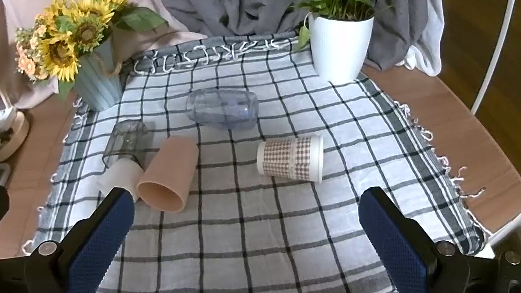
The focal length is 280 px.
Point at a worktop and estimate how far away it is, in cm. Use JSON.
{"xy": [466, 124], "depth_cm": 44.0}
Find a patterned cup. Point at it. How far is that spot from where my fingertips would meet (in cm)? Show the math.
Where the fingertips would meet: at (247, 186), depth ≈ 12.9 cm
Patterned cup: at (291, 158), depth ≈ 37.1 cm
Forward = object depth − fingertip depth = 37.1 − 12.9 = 24.2 cm
Right of the fingertips ≈ 6.1 cm
Down from the fingertips ≈ 3.0 cm
Total distance = √(forward² + right² + down²) = √(24.2² + 6.1² + 3.0²) = 25.1 cm
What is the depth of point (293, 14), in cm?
67.1
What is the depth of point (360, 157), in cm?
42.1
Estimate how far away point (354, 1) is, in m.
0.487
